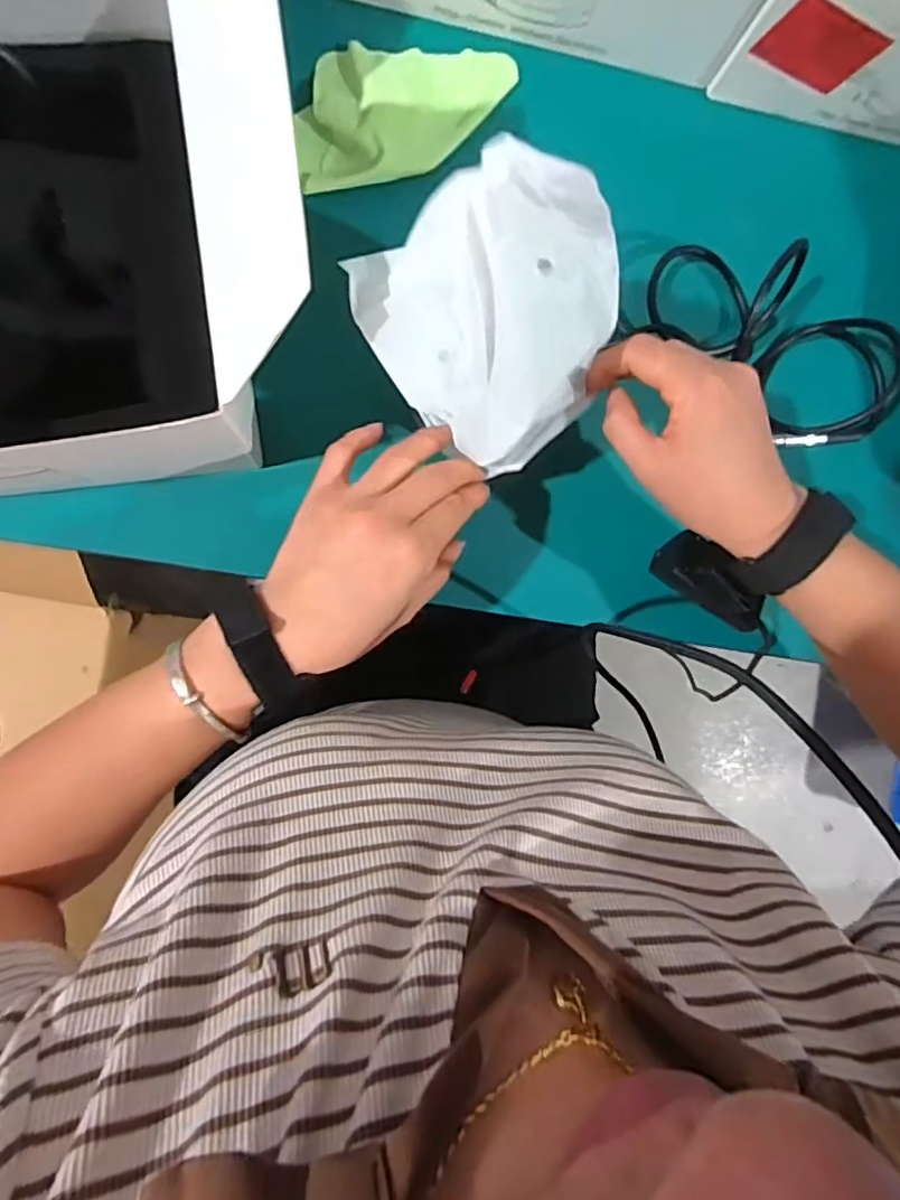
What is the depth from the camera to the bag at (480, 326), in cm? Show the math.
Opposite edges: (393, 384), (609, 206)
Physical size parallel to the image plane: about 13.2 cm
Size in pixels = sqrt((609 - 393)^2 + (384 - 206)^2) = 280 px
Focal length: about 650 px
Depth = focal length * physical size / size in pixels = 650 * 13.2 / 280 = 30.6 cm
